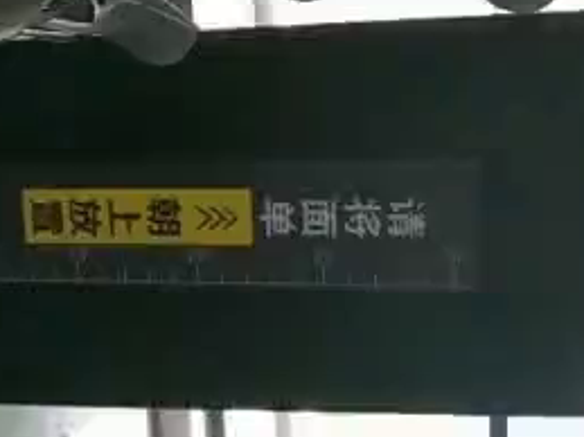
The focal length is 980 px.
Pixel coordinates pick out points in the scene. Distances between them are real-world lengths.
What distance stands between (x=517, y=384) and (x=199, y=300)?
0.409 feet

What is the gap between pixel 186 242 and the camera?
379 millimetres

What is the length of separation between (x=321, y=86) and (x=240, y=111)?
0.105 feet

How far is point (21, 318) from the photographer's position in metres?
0.403

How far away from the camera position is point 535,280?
0.351 metres

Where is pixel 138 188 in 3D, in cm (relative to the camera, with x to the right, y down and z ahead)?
(-5.9, -1.2, 38.0)

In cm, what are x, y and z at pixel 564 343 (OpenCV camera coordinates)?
(9.9, 4.5, 35.3)

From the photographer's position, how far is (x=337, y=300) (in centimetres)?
36.9

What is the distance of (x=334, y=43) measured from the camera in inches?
13.90

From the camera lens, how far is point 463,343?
0.361m

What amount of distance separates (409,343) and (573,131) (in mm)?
98

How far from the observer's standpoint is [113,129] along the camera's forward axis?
0.378m

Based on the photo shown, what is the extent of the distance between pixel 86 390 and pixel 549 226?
0.643ft

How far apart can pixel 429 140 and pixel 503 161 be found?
27mm

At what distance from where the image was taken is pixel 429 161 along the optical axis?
1.155 feet

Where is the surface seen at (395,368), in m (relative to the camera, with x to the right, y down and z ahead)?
(0.039, 0.057, 0.369)

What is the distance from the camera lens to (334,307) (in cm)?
37.0
